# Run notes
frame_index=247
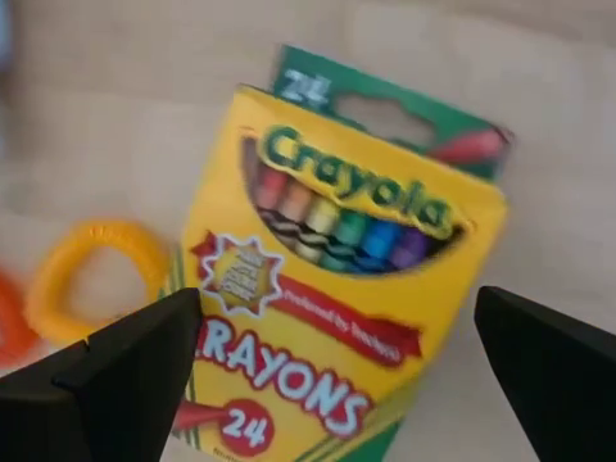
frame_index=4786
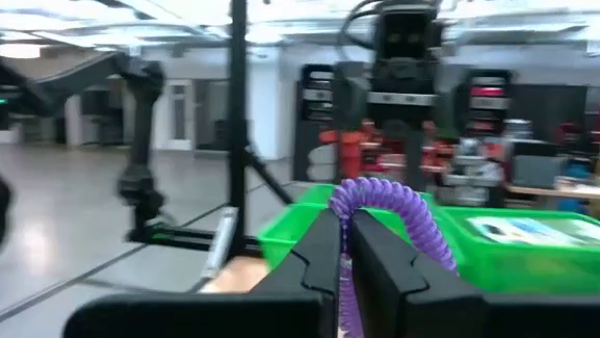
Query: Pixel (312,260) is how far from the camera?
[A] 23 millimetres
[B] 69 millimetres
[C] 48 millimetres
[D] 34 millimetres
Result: B
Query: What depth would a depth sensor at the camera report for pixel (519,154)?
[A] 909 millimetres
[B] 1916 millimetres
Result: B
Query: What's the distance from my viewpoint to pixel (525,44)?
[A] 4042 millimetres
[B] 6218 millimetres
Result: A
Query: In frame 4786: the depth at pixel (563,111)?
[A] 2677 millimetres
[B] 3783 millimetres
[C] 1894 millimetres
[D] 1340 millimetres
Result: B
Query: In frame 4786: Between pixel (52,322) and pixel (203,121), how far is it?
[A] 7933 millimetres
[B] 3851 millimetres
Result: B
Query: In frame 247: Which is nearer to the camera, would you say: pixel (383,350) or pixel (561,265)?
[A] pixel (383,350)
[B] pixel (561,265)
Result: A
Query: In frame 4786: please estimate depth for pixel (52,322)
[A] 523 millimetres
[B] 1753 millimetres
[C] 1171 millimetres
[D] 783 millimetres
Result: B
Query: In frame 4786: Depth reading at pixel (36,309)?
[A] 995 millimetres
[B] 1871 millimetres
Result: B
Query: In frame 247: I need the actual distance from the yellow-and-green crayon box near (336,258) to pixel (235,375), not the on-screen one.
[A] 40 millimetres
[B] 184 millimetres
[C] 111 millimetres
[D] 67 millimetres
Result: A
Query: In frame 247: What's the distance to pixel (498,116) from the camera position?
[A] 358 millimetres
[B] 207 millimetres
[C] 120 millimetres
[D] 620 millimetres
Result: C
